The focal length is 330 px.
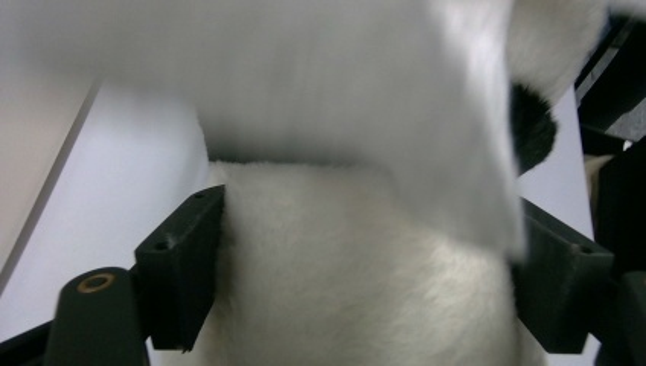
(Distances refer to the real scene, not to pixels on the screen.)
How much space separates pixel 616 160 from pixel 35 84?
1.536 feet

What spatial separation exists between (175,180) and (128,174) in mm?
30

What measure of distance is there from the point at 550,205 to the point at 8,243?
0.304 m

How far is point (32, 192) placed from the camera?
0.187 m

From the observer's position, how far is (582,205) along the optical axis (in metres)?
0.192

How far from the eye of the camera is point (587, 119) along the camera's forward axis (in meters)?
0.441

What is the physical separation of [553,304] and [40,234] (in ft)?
0.808

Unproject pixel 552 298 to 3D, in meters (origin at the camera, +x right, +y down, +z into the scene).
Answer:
(0.046, 0.023, 0.067)

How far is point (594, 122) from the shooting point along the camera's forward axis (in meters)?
0.441

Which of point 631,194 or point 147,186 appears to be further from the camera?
point 631,194

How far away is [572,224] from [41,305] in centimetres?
29.8

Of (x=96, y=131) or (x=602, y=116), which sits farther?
(x=602, y=116)

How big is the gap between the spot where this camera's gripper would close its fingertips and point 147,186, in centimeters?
14.6

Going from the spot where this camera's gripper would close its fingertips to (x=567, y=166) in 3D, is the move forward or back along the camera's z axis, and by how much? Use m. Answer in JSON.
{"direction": "forward", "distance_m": 0.086}

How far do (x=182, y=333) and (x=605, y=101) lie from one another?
20.87 inches

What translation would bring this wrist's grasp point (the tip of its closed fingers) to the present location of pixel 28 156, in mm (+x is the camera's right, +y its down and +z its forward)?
(-172, -22, 68)

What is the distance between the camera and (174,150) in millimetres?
209

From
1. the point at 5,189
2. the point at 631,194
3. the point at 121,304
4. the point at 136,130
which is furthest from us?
the point at 631,194

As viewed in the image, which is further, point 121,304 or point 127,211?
point 127,211

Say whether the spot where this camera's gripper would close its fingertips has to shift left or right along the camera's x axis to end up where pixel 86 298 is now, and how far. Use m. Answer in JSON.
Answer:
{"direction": "left", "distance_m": 0.051}

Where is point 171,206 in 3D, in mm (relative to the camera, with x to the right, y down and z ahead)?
(-90, 14, 196)

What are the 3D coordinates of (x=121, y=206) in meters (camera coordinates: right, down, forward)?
(-0.121, 0.014, 0.197)

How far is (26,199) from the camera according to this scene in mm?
184

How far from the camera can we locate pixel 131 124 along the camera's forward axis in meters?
0.216

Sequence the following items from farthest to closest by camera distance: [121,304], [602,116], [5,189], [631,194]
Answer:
[602,116] > [631,194] > [5,189] > [121,304]

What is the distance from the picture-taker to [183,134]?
0.213 m

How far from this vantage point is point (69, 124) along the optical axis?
0.204 m
